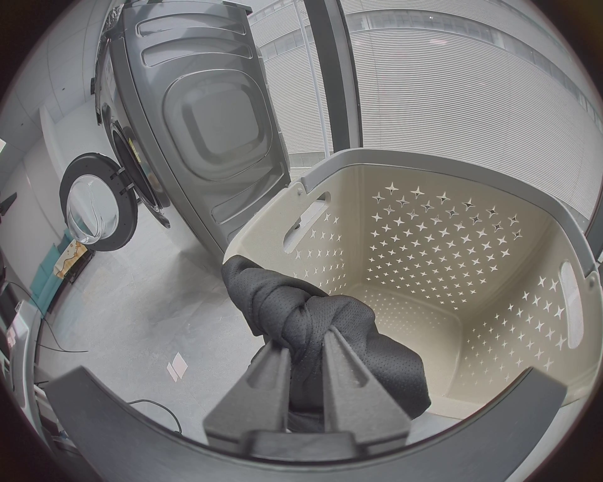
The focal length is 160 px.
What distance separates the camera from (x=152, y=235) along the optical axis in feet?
3.42

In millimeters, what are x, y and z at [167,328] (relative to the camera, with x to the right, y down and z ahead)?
(-486, 320, 443)

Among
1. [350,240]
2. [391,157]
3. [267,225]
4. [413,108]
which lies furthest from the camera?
[413,108]

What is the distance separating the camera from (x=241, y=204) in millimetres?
408

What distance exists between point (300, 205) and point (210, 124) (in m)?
0.30

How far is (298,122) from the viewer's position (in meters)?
0.66

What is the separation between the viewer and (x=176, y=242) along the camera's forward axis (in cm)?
56.1

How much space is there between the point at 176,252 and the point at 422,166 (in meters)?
1.06

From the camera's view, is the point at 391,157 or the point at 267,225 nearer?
the point at 267,225

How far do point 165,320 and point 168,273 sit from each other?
0.28 m

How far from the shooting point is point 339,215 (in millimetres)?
254

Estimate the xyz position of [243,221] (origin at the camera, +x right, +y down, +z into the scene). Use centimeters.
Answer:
(-15.6, -5.3, 42.5)

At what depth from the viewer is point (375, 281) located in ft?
1.23

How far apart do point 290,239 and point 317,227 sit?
0.06 meters

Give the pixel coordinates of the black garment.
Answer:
(282, 308)

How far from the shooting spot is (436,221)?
21.2 centimetres

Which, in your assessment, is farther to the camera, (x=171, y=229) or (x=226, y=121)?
(x=171, y=229)

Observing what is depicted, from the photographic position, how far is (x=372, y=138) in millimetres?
542
